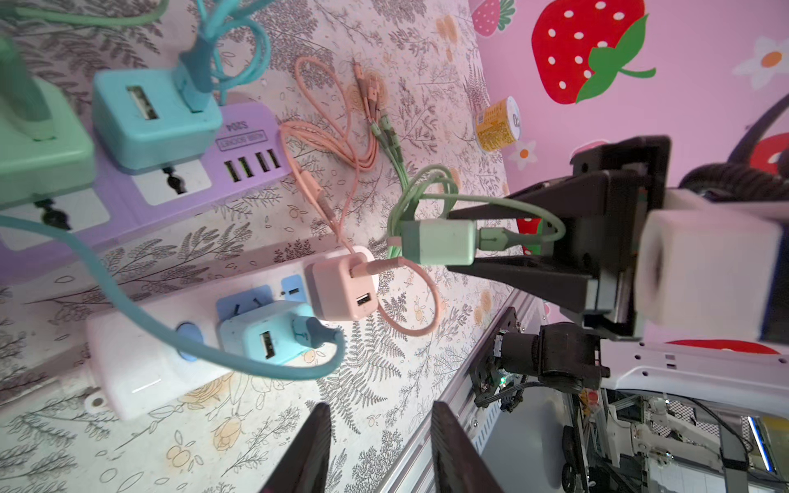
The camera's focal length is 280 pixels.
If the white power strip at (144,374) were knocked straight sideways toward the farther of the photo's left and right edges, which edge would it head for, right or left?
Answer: right
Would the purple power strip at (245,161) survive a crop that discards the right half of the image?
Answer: yes
